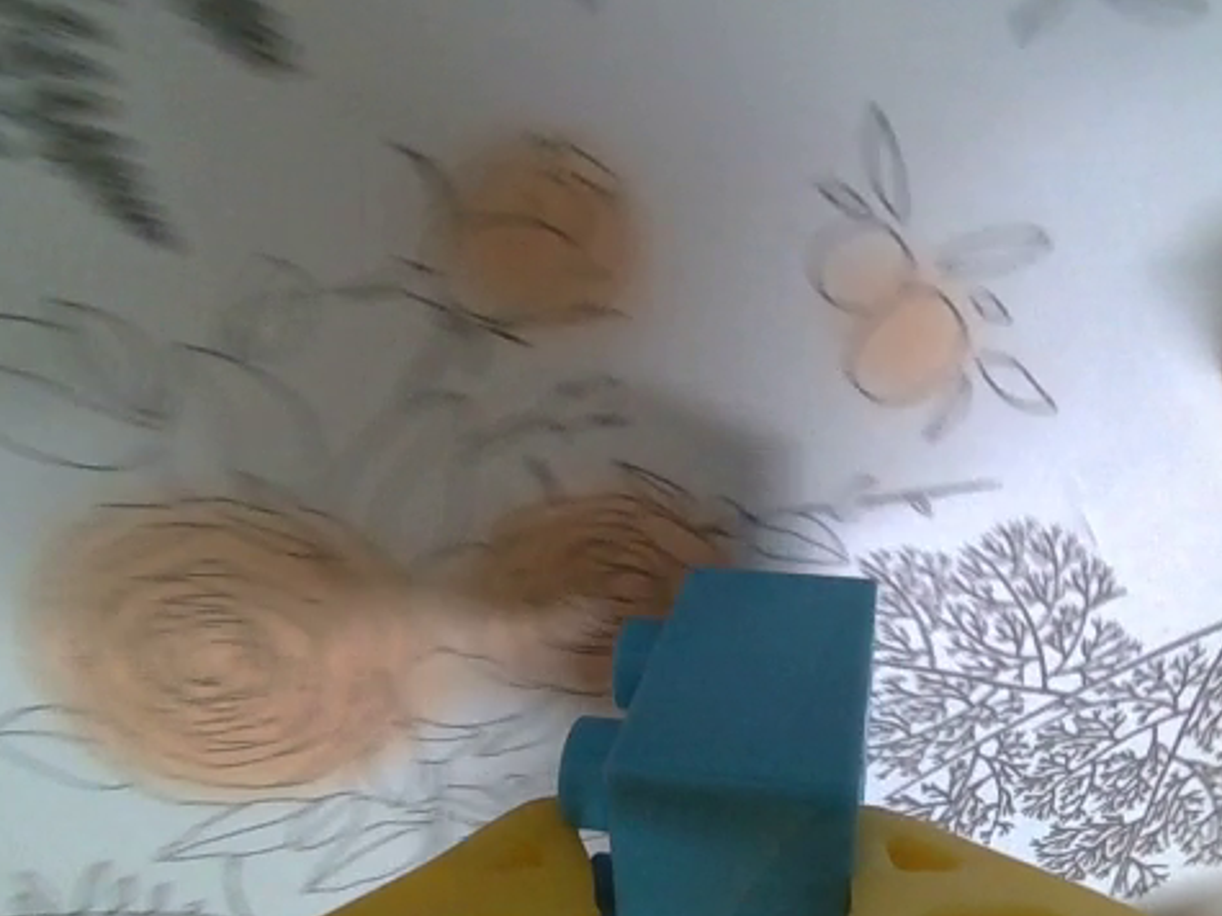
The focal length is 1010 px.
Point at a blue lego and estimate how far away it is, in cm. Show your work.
Position in the image: (726, 780)
Edges: (607, 833), (853, 850)
Size in pixels = √((853 − 607)² + (850 − 833)²) = 247 px
True size ≈ 1.8 cm
Distance = focal length × true size ÷ size in pixels = 1010 × 1.8 ÷ 247 = 7.4 cm
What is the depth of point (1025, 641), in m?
0.12
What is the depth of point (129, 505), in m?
0.10
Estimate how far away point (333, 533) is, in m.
0.10
